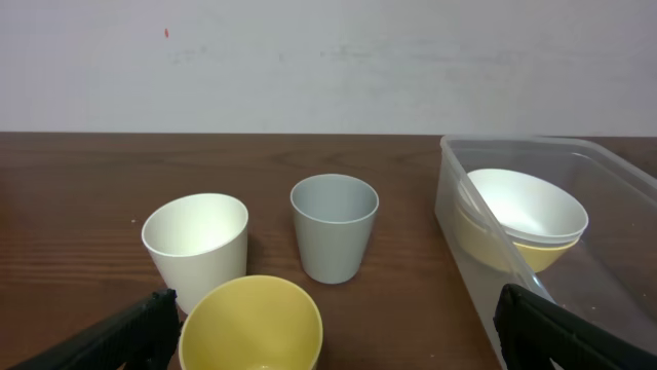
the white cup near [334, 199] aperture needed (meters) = 0.063
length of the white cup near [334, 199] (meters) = 0.102
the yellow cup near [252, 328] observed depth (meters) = 0.226
